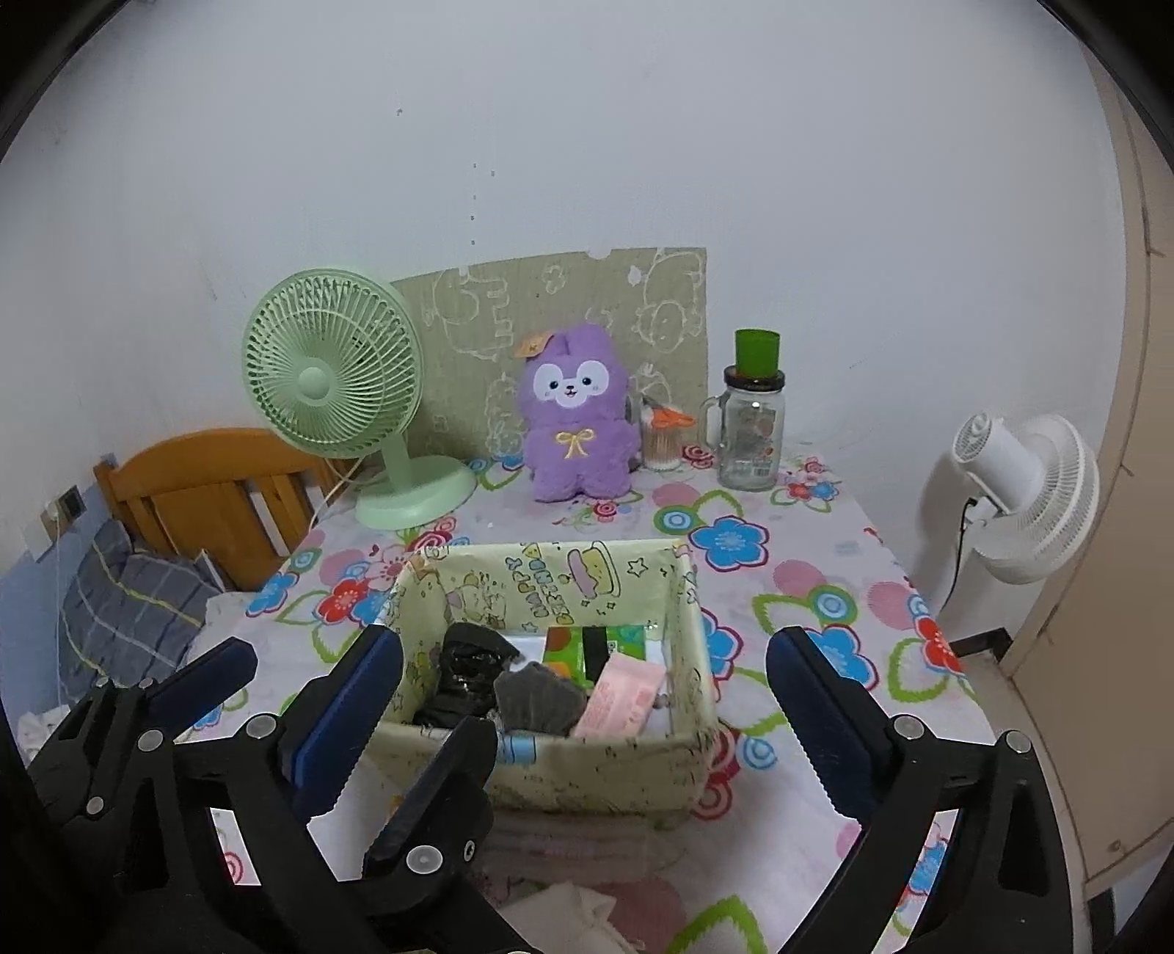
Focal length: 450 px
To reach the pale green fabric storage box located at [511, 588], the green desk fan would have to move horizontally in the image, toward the right.
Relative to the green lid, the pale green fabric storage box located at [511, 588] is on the left in the image.
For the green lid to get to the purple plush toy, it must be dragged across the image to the left.
